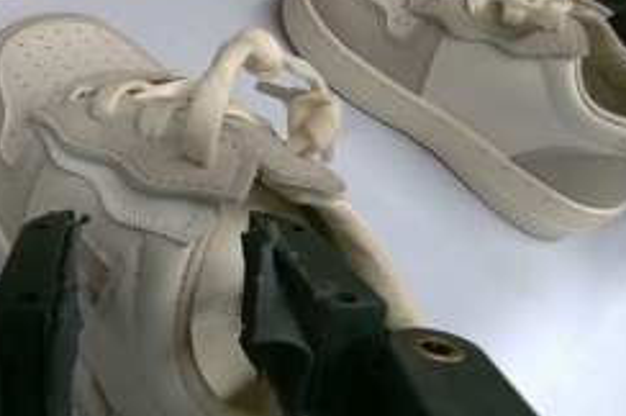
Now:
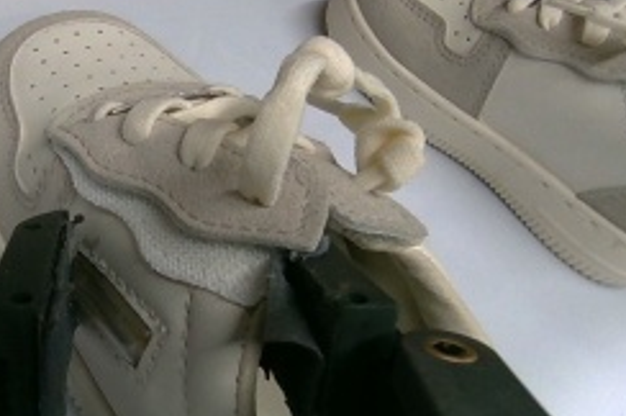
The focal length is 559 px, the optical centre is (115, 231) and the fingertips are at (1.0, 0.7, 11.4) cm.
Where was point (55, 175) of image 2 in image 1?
[34, 148]
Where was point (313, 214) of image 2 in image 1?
[244, 172]
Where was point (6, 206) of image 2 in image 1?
out of view
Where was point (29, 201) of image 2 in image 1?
[12, 171]
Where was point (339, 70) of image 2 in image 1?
[268, 53]
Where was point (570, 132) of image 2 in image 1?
[499, 101]
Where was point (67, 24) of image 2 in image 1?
[50, 23]
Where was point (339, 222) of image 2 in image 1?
[270, 176]
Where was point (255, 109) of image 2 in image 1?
[196, 87]
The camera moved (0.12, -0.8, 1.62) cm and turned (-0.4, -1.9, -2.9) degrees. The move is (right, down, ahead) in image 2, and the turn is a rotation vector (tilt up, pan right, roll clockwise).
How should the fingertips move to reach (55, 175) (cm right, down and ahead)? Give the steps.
In image 1: (34, 148)
Lens distortion: small
Corrected for the turn = (34, 148) rotated by (0.4, 1.9, 2.9) degrees = (57, 141)
Shift in y = 141 − 175 = -34 px
Pixels from centre = 141 − 231 = -90 px
Depth = (focal length × move down − pixels from centre × move ahead) / shift = (559 × (-0.8) − (-90) × 1.62) / (-34) = (-447.2 − (-145.8)) / (-34) = -301.4 / (-34) = 8.9 cm
Right of the camera = (x − centre x) × depth / focal length = (55 − 115) × 8.9 / 559 = -1.0 cm
Down from the camera = (y − centre y) × depth / focal length = (175 − 231) × 8.9 / 559 = -0.9 cm
Offset = (right, down, depth) − fingertips = (-1.0, -0.9, 8.9) − (1.0, 0.7, 11.4) = (-2.0, -1.6, -2.5) cm
Between the fingers? no
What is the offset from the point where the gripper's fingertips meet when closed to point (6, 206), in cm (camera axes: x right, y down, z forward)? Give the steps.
In image 1: out of view, so can't triangulate
Estimated depth ≈ 10.8 cm
Right of the camera = (x − centre x) × depth / focal length = (6 − 115) × 10.8 / 559 = -2.1 cm
Down from the camera = (y − centre y) × depth / focal length = (206 − 231) × 10.8 / 559 = -0.5 cm
Offset = (right, down, depth) − fingertips = (-2.1, -0.5, 10.8) − (1.0, 0.7, 11.4) = (-3.1, -1.2, -0.6) cm
Between the fingers? maybe
